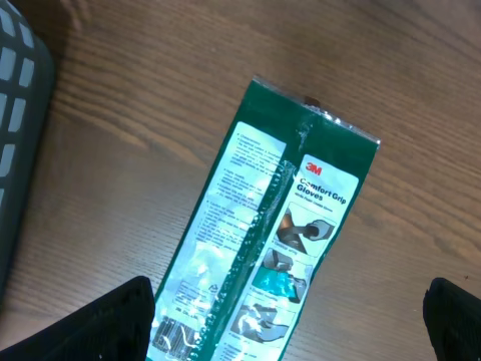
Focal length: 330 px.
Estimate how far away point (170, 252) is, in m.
0.316
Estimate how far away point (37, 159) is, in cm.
30.2
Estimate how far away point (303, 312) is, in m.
0.329
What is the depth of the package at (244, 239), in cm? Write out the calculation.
Actual span ~ 12.8 cm
Edge pixels: (192, 215), (315, 272)
Span in pixels = sqrt((315 - 192)**2 + (272 - 215)**2) = 136 px
Distance = focal length * actual span / span in pixels = 330 * 12.8 / 136 = 31.1 cm
